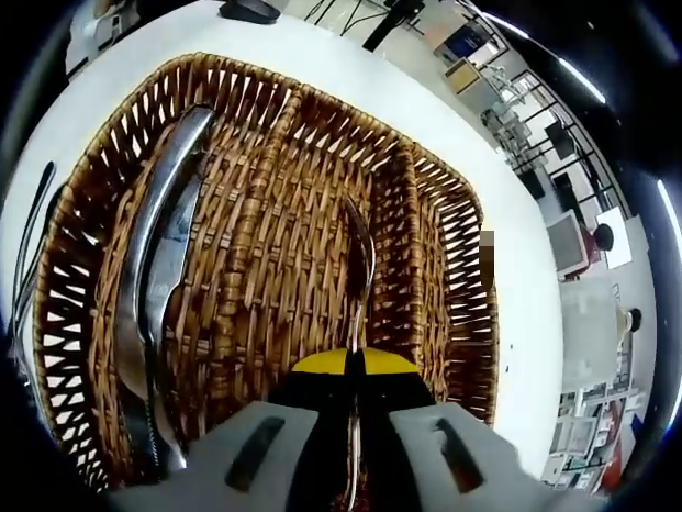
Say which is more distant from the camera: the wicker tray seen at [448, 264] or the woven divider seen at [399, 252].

The wicker tray.

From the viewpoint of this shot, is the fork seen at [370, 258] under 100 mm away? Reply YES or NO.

NO.

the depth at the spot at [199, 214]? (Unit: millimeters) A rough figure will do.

107 mm.

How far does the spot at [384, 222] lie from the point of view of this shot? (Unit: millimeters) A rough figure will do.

146 mm.

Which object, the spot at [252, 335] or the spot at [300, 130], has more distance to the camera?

The spot at [300, 130].

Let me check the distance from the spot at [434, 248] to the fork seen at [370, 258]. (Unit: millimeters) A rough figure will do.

81 mm.

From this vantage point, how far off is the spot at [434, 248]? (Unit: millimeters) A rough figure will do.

190 mm.

